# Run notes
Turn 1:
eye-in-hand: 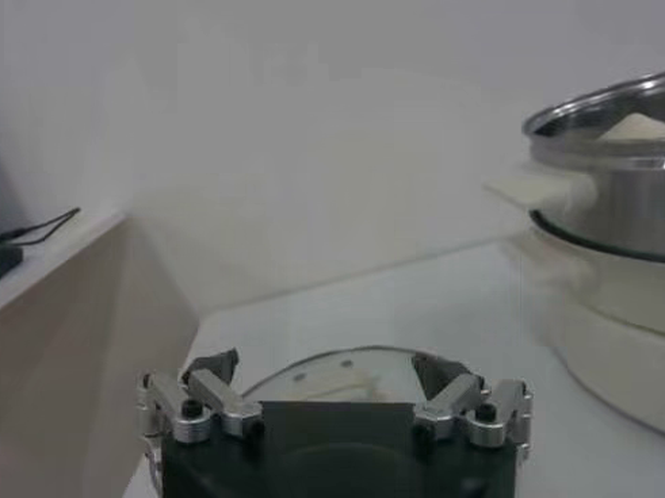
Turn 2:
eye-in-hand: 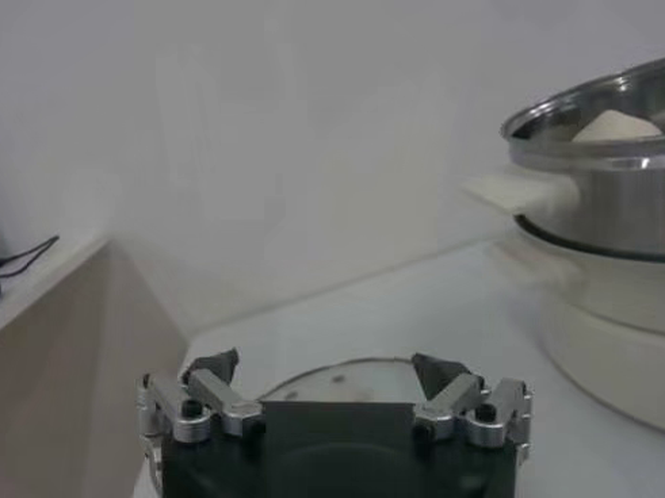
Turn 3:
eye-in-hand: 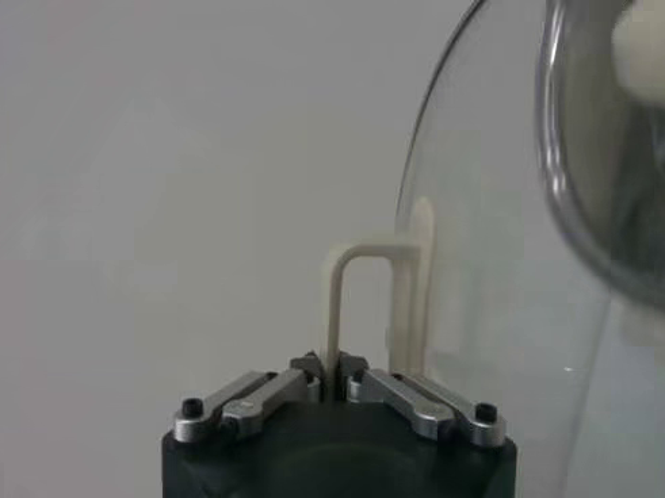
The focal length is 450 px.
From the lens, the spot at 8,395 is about 55.4 centimetres away.
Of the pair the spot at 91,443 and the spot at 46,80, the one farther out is the spot at 91,443.
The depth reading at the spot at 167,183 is 51.1 centimetres.
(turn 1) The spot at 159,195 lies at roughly 65.8 centimetres from the camera.
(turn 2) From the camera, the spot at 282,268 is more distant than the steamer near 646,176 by 43.9 centimetres.
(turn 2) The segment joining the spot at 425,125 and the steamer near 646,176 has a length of 40.8 centimetres.
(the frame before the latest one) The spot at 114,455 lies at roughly 77.3 centimetres from the camera.
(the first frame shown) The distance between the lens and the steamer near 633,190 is 26.8 centimetres.
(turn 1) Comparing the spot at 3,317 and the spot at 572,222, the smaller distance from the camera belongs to the spot at 572,222.
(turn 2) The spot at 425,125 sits 63.2 centimetres from the camera.
